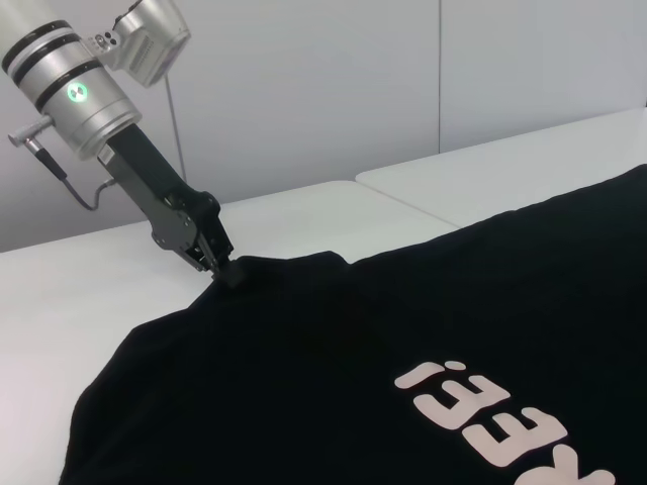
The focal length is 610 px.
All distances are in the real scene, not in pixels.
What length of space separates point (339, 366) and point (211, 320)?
112 millimetres

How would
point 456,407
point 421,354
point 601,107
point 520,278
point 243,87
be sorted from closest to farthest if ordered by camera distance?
point 456,407
point 421,354
point 520,278
point 243,87
point 601,107

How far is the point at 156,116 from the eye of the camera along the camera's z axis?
0.79 meters

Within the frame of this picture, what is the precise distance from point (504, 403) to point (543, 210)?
339 mm

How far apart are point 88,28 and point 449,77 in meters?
0.51

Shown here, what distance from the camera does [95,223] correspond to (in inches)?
31.60

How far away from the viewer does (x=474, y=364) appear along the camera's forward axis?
0.41 m

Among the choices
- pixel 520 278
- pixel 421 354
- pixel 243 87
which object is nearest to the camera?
pixel 421 354

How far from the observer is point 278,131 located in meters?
0.86

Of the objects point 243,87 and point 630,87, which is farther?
point 630,87

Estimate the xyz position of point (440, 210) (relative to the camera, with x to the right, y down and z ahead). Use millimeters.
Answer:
(125, -38, 691)

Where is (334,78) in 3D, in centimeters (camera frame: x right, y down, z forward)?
(0.6, -23.3, 86.3)

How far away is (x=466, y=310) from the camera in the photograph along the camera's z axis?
18.65 inches

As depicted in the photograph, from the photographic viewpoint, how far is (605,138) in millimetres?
912

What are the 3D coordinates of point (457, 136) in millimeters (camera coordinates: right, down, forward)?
(202, -170, 970)

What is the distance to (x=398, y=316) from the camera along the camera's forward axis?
46.9 centimetres

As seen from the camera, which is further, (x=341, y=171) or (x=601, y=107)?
(x=601, y=107)

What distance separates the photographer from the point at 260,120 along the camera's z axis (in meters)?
0.84

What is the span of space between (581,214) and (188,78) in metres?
0.50

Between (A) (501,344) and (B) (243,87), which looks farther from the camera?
(B) (243,87)

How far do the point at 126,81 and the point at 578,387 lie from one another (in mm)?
628

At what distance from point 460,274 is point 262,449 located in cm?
25.4

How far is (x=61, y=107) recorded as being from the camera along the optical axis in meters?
0.45
